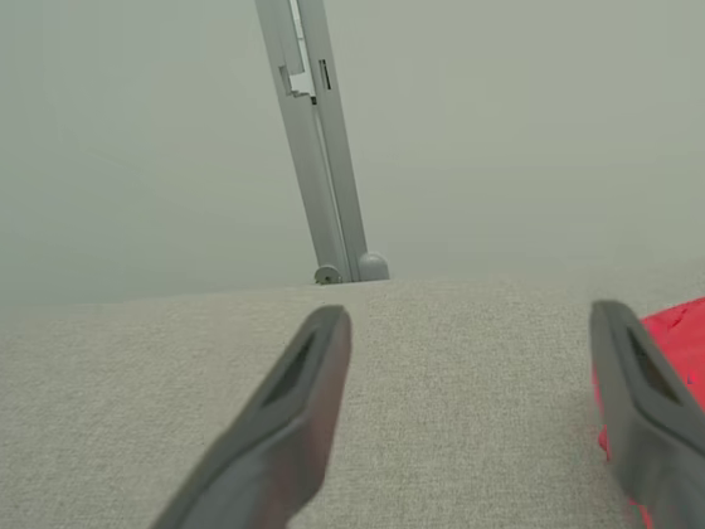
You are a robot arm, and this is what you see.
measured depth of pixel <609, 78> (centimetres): 69.4
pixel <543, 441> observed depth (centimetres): 31.2
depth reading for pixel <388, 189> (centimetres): 81.1
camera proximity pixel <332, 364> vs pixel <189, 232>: pixel <332, 364>
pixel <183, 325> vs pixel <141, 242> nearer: pixel <183, 325>
